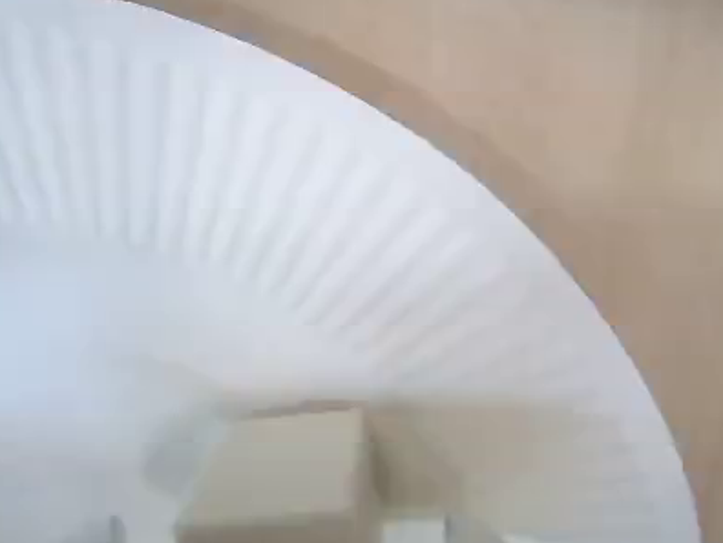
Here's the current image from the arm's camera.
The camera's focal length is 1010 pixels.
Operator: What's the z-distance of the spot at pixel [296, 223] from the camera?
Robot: About 4.9 inches.
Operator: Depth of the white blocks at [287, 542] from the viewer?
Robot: About 4.2 inches.
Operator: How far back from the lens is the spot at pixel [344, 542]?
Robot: About 4.2 inches.
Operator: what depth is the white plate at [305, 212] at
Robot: About 4.8 inches.
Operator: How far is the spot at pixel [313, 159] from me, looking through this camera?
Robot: About 4.7 inches.
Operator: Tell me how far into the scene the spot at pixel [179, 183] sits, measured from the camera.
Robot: About 4.9 inches.
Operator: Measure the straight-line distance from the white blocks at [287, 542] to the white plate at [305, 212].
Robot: About 1.6 inches.
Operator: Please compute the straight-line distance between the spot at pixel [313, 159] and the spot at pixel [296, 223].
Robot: About 0.4 inches.
